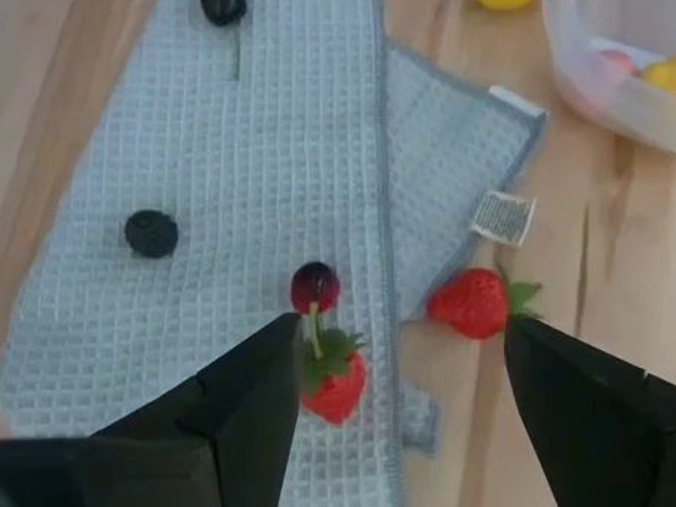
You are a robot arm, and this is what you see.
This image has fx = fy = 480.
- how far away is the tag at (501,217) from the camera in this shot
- Maybe 23.0cm.
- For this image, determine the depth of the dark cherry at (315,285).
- Maybe 20.8cm.
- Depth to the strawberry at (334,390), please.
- Maybe 18.9cm.
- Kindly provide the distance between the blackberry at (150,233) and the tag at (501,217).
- Roughly 16.4cm in a straight line.
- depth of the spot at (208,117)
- Somewhere near 25.3cm.
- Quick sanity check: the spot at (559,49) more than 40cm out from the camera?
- no
